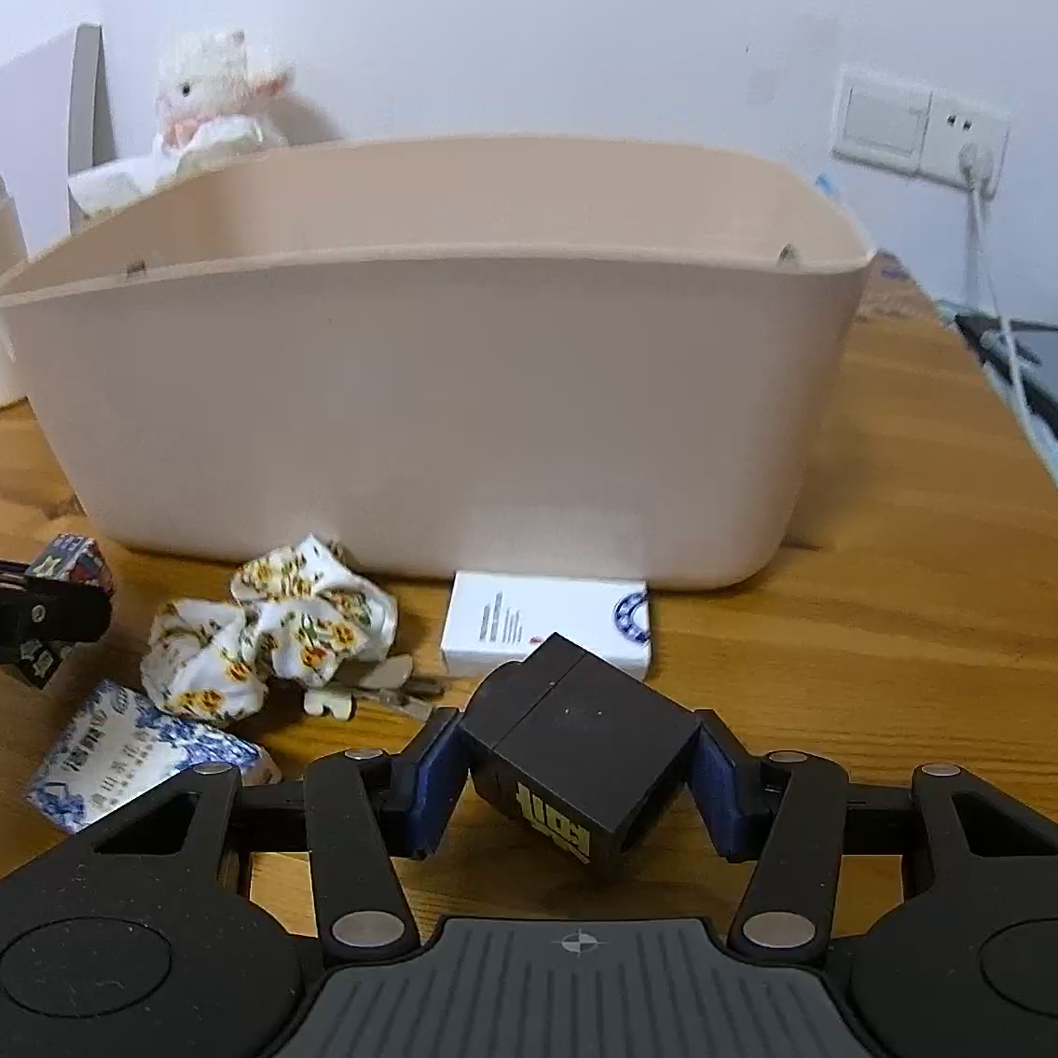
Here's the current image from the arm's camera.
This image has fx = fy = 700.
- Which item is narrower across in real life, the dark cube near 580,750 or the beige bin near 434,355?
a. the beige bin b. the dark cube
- b
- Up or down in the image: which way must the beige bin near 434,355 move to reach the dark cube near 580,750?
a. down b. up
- a
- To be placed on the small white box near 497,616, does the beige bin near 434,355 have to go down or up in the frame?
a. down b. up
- a
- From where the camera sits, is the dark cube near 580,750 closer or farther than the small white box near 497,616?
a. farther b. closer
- b
